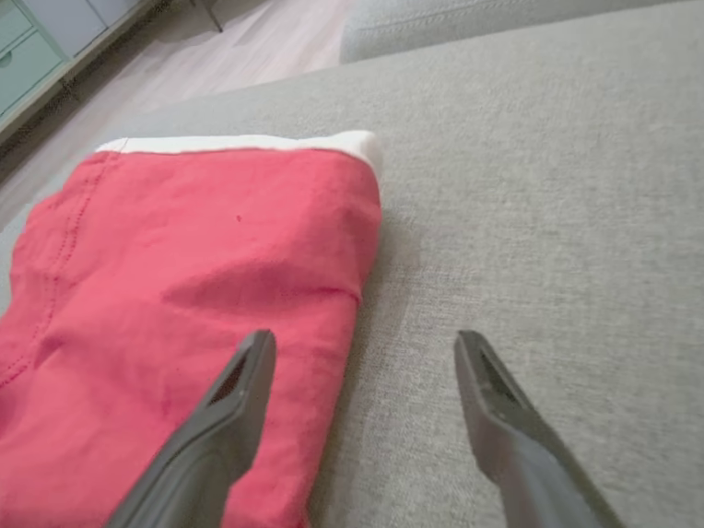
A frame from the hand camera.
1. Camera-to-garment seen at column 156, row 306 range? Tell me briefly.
That's 14.6 centimeters.
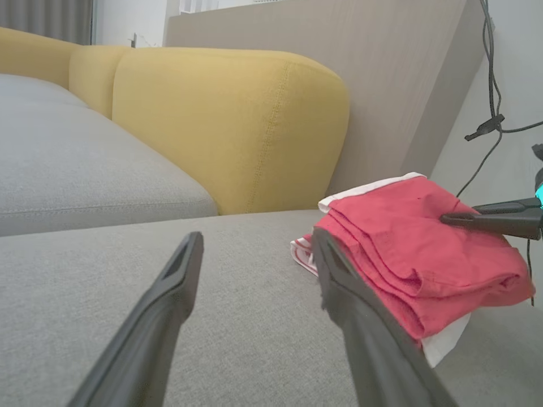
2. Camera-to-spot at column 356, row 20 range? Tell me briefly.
That's 76.2 centimeters.
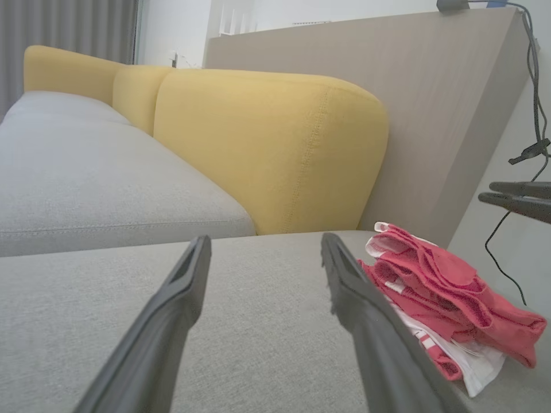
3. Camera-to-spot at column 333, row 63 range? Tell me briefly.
That's 94.2 centimeters.
